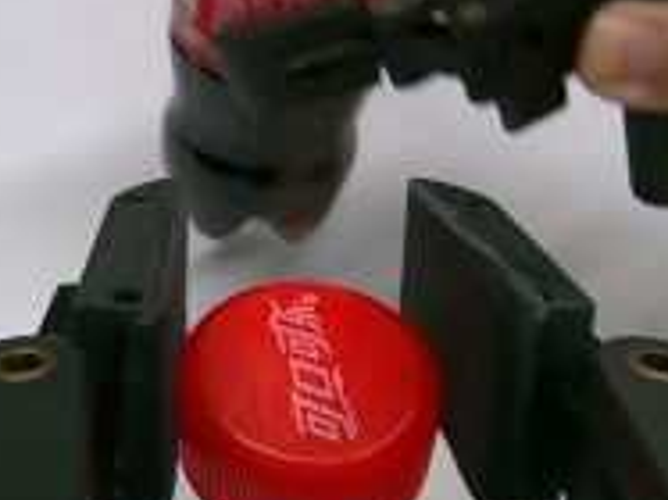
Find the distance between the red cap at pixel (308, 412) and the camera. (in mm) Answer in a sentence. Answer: From the look of it, the red cap at pixel (308, 412) is 90 millimeters from the camera.
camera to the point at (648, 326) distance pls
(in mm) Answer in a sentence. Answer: From the viewpoint of this photo, the point at (648, 326) is 305 millimeters away.
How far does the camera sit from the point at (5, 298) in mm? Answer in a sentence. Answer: The depth of the point at (5, 298) is 255 millimeters.
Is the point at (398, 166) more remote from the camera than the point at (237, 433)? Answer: Yep
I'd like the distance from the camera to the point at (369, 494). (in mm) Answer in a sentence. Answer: From the viewpoint of this photo, the point at (369, 494) is 88 millimeters away.
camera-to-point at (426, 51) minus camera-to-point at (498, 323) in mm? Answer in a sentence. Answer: Depth-wise, the point at (426, 51) exceeds the point at (498, 323) by 83 millimeters.
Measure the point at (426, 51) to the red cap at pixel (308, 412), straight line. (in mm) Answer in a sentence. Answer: A string stretched from the point at (426, 51) to the red cap at pixel (308, 412) would measure 103 millimeters.
